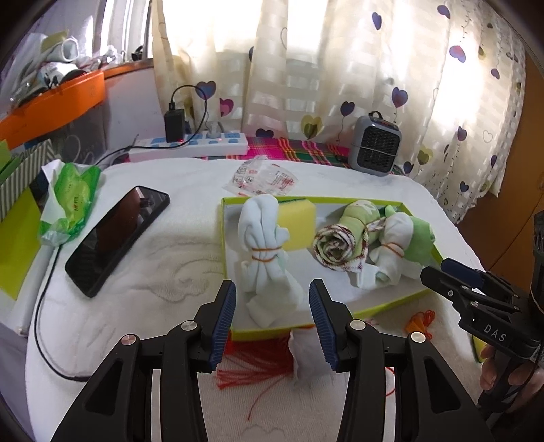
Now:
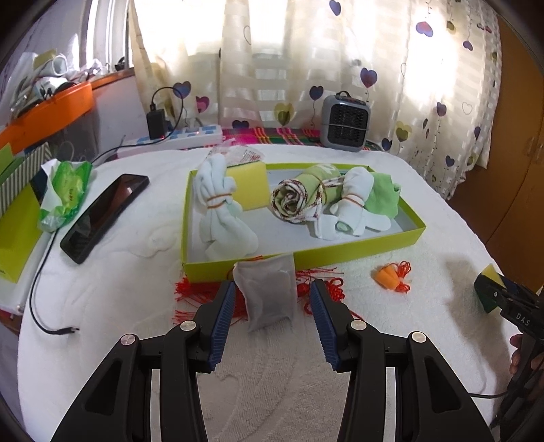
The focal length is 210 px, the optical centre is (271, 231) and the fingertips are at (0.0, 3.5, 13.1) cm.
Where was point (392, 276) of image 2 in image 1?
[419, 326]
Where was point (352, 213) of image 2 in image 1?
[391, 263]
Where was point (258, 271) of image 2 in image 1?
[312, 338]
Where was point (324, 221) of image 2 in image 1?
[366, 272]
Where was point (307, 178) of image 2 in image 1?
[354, 223]
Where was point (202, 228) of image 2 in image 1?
[243, 277]
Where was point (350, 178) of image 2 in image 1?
[393, 225]
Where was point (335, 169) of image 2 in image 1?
[375, 208]
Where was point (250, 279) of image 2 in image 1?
[304, 346]
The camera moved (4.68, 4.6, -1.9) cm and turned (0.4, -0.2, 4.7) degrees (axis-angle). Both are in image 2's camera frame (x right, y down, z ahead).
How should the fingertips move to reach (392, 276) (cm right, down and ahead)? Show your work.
Same point in image 1: (419, 326)
Lens distortion: too large to triangulate
Depth ~ 18.7 cm
Right of the camera ~ 12.5 cm
Down from the camera ~ 4.7 cm
From the fingertips = (right, down, depth) - fingertips = (12.5, 4.7, 18.7) - (0.0, 3.5, 13.1) = (12.5, 1.2, 5.6) cm
Is that point where the fingertips would close? no
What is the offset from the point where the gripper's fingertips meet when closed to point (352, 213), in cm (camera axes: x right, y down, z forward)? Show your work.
Same point in image 1: (391, 263)
Lens distortion: too large to triangulate
Depth ~ 21.6 cm
Right of the camera ~ 8.8 cm
Down from the camera ~ -1.9 cm
From the fingertips = (right, down, depth) - fingertips = (8.8, -1.9, 21.6) - (0.0, 3.5, 13.1) = (8.8, -5.4, 8.5) cm
Is that point where the fingertips would close? no
